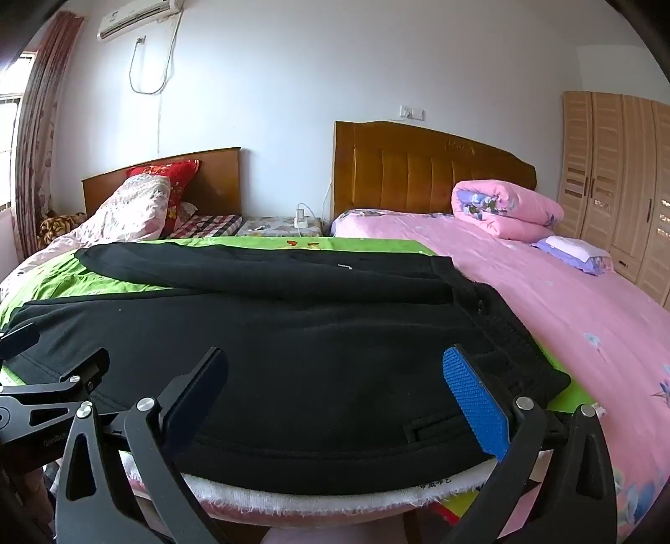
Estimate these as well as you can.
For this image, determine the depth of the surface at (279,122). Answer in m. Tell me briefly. 1.43 m from the camera.
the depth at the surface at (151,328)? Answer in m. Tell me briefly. About 0.25 m.
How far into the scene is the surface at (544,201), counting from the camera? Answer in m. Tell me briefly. Maybe 1.16 m.
